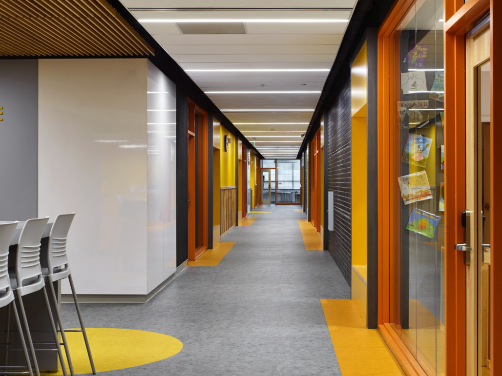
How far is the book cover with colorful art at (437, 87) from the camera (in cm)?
359.8
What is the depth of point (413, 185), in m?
4.289
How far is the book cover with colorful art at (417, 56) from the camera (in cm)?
418.0
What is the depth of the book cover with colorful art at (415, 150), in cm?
419.9
